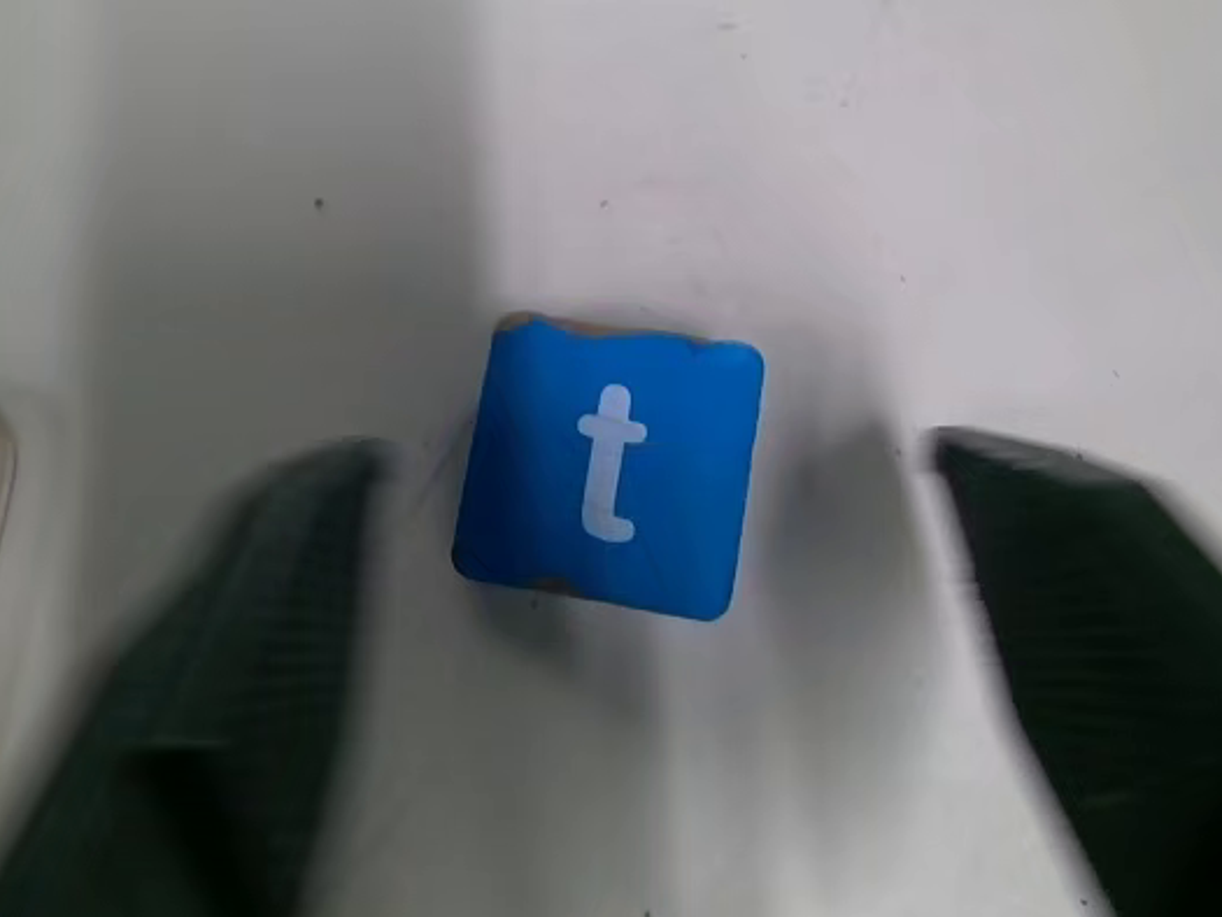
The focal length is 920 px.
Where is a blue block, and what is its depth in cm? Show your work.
Position in the image: (608, 464)
Endpoints: (472, 446), (747, 485)
Apparent size = √((747 - 472)² + (485 - 446)²) = 278 px
Actual size ≈ 3.1 cm
Depth = focal length × actual size / apparent size = 920 × 3.1 / 278 = 10.3 cm
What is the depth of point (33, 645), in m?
0.105
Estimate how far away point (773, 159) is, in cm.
12.4
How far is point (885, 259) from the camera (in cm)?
12.1
